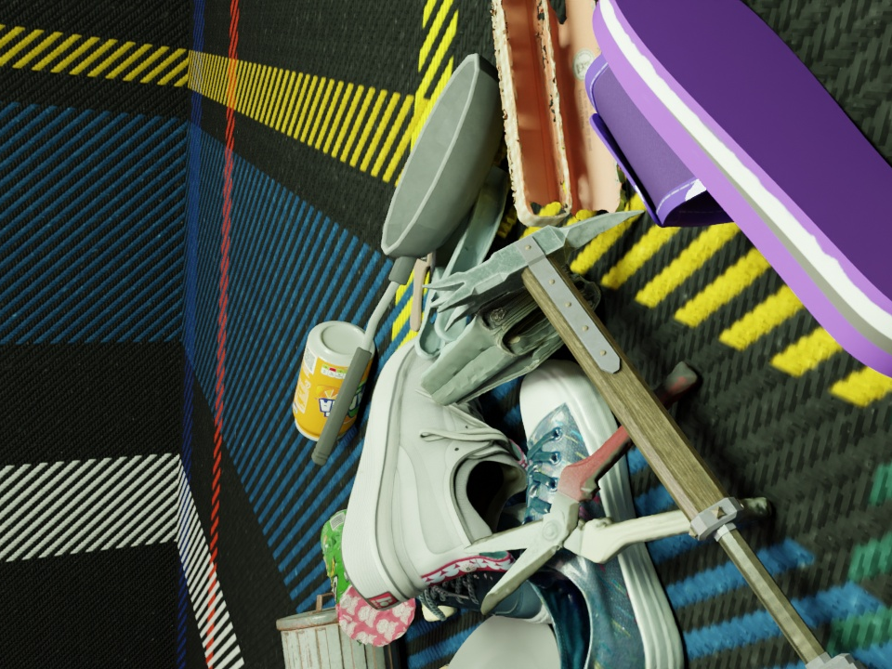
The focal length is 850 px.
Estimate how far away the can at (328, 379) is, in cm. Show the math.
Edge pixels: (342, 321), (314, 440)
True size parallel to the image plane ≈ 14.8 cm
Apparent size = sqrt((342 - 314)^2 + (440 - 321)^2) = 122 px
Depth = focal length * true size / apparent size = 850 * 14.8 / 122 = 103.1 cm
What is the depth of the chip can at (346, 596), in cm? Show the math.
Edge pixels: (321, 530), (402, 636)
True size parallel to the image plane ≈ 14.0 cm
Apparent size = sqrt((402 - 321)^2 + (636 - 530)^2) = 133 px
Depth = focal length * true size / apparent size = 850 * 14.0 / 133 = 89.5 cm
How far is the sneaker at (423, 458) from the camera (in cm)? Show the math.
Edge pixels: (414, 340), (364, 598)
True size parallel to the image plane ≈ 20.7 cm
Apparent size = sqrt((414 - 364)^2 + (598 - 340)^2) = 263 px
Depth = focal length * true size / apparent size = 850 * 20.7 / 263 = 66.9 cm
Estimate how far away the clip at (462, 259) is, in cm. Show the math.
Edge pixels: (493, 167), (432, 358)
True size parallel to the image plane ≈ 15.9 cm
Apparent size = sqrt((493 - 432)^2 + (358 - 167)^2) = 201 px
Depth = focal length * true size / apparent size = 850 * 15.9 / 201 = 67.2 cm
